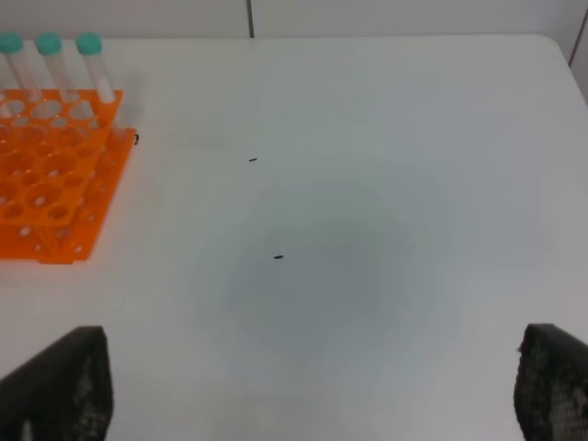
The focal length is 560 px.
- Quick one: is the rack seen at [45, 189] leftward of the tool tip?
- Yes.
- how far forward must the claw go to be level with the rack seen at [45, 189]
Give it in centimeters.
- 34.6 cm along the approach axis.
